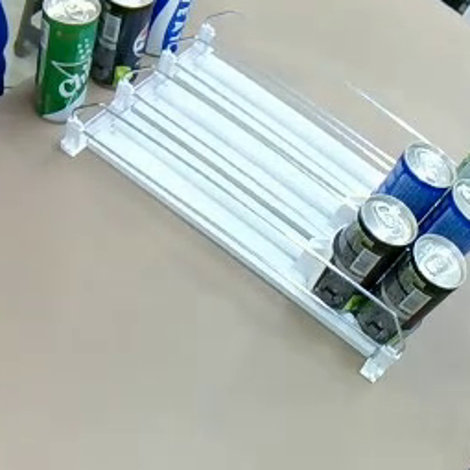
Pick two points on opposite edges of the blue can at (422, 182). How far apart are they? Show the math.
True span ≈ 4.8 cm
Endpoints: (397, 163), (441, 196)
Span in pixels = √((441 − 397)² + (196 − 163)²) = 55 px
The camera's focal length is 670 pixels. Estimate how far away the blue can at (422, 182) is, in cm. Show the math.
Depth = focal length × true span ÷ span in pixels = 670 × 4.8 ÷ 55 = 58.5 cm
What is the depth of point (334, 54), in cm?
81.4
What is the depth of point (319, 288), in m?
0.609
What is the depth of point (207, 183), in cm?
64.7
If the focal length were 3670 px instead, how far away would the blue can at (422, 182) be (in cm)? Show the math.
Depth = focal length × true span ÷ span in pixels = 3670 × 4.8 ÷ 55 = 320.3 cm
